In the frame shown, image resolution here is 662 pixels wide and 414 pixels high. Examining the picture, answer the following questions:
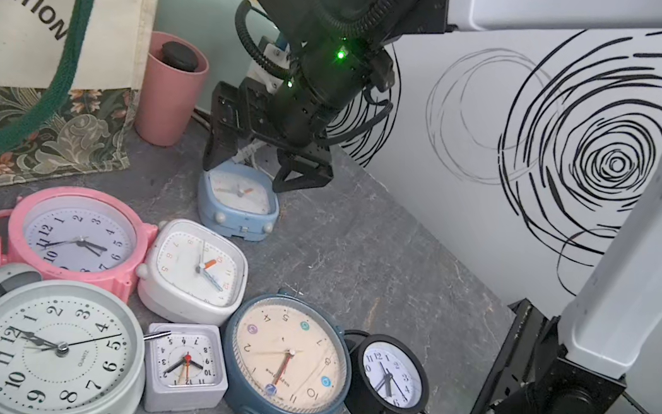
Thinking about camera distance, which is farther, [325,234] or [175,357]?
[325,234]

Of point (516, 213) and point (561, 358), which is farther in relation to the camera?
point (516, 213)

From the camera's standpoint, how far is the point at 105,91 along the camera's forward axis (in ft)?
1.377

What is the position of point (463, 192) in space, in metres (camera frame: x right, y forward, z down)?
(0.230, 0.762, -0.018)

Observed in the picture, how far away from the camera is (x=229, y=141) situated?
41.9 cm

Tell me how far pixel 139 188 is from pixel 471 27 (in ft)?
1.199

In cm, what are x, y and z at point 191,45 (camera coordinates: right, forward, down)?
(-17.1, 54.1, -18.0)

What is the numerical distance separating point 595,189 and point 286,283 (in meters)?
0.489

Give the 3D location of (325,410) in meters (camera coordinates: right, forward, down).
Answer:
(-0.005, 0.342, 0.163)

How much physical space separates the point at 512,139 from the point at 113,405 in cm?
65.7

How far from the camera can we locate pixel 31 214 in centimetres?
34.5

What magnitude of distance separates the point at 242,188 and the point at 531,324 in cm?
50.6

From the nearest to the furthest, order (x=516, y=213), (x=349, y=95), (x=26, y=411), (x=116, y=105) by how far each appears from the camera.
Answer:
(x=26, y=411)
(x=349, y=95)
(x=116, y=105)
(x=516, y=213)

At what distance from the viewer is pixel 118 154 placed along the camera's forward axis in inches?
19.17

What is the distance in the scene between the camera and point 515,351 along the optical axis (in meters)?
0.609

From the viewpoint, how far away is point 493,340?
1.994ft

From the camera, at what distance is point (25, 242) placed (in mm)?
319

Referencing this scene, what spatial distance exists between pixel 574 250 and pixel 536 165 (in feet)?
0.465

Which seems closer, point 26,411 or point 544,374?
point 26,411

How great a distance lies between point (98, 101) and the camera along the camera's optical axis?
1.377ft

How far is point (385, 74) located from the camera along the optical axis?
1.251ft

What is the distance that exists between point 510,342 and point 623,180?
0.269 m

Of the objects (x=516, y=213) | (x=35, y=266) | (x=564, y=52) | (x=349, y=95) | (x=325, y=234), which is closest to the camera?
(x=35, y=266)
